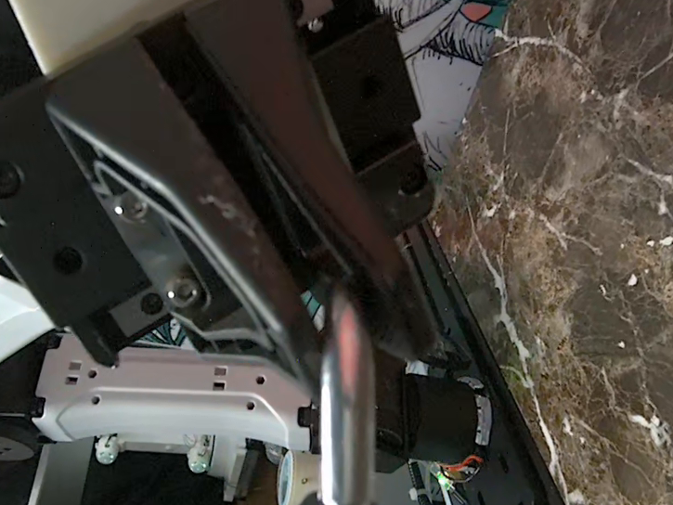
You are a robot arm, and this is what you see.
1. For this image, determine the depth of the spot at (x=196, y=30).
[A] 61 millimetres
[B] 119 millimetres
[B] 119 millimetres
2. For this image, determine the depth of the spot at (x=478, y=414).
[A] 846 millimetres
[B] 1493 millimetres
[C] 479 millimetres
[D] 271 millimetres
[C] 479 millimetres
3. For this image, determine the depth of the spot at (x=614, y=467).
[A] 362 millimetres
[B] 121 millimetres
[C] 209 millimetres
[A] 362 millimetres
